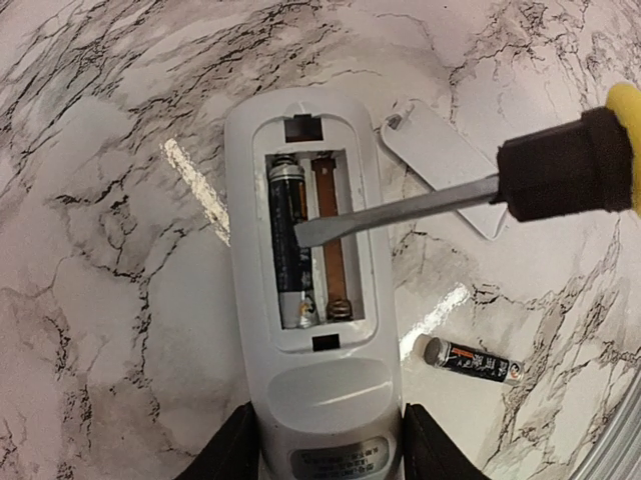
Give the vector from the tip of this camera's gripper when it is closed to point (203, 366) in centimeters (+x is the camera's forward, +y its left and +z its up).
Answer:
(0.2, 3.9, 1.6)

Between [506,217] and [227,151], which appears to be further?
[506,217]

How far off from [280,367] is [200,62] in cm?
10.6

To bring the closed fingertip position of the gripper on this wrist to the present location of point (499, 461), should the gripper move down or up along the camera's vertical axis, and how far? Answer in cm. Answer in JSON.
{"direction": "down", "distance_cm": 3.9}

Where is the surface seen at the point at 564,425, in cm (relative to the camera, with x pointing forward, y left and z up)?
(12.1, -11.6, -8.7)

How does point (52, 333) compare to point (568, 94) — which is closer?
point (52, 333)

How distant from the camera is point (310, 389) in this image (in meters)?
0.080

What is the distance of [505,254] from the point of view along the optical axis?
0.120 metres

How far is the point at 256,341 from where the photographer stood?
0.271ft

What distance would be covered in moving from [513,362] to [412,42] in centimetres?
13.5

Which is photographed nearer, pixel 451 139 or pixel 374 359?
pixel 374 359

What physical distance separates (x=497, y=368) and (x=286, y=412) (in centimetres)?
7.5

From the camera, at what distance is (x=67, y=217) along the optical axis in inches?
3.56

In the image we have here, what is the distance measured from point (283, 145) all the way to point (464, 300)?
3.21 inches

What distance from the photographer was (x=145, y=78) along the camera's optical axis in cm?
10.0

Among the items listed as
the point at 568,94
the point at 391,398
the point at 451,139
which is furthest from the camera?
the point at 568,94

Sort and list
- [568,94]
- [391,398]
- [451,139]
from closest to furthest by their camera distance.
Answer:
[391,398] → [451,139] → [568,94]

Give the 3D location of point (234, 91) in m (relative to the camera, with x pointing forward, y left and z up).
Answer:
(0.106, 0.032, 0.054)

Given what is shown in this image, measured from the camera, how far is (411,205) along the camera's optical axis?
0.208 feet

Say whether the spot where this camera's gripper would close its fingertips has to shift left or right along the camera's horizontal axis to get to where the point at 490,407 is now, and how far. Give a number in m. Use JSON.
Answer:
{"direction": "right", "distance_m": 0.064}

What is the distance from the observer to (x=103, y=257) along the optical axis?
0.302ft

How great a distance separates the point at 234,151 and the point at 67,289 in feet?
0.236

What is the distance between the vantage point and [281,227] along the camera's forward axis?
84 mm

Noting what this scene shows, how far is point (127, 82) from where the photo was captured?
0.099m

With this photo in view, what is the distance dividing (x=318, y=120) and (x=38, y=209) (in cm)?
10.1

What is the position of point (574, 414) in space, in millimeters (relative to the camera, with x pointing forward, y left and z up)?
(122, -123, -83)

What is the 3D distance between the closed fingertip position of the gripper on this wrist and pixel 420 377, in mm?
36
